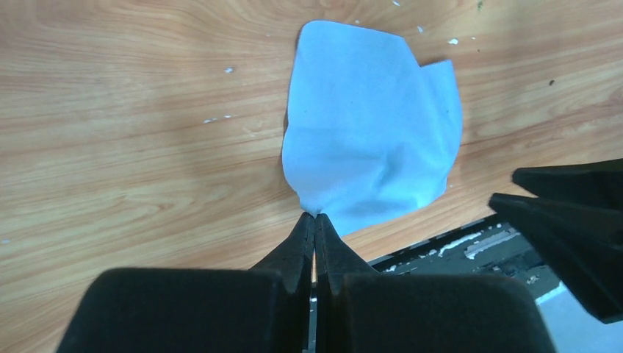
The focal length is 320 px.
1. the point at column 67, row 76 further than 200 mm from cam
no
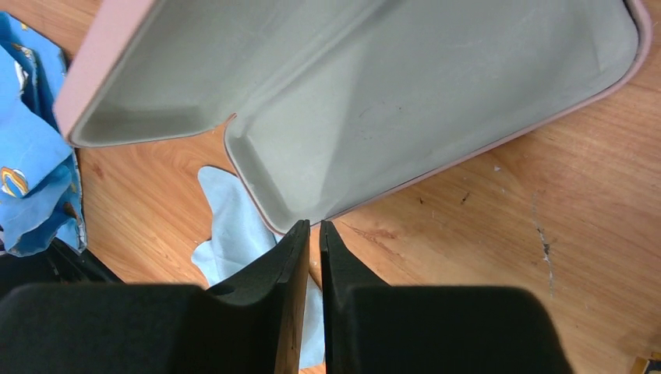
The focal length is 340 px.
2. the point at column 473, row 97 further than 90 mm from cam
yes
